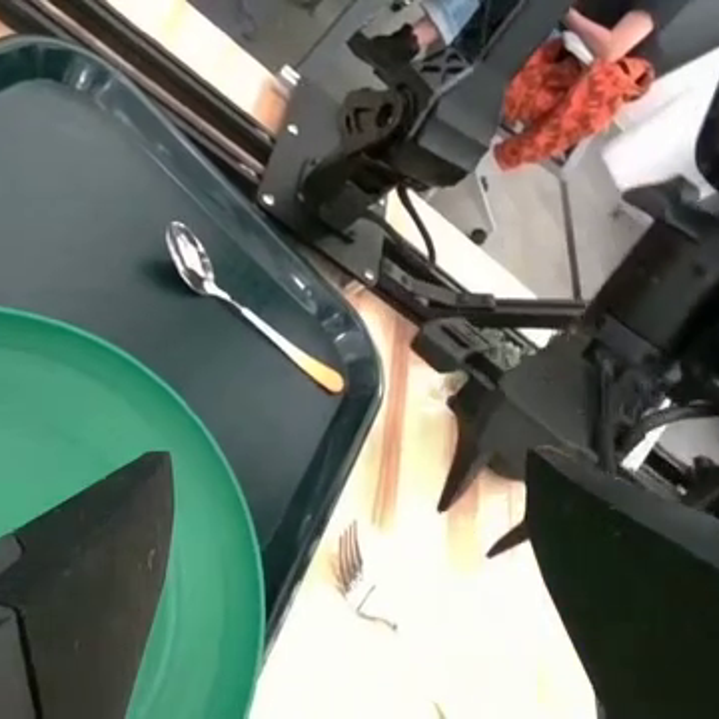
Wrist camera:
1. In 3D, how far are the fingertips from the spoon at 186,248?
Options: 25.0 centimeters | 35.2 centimeters
35.2 centimeters
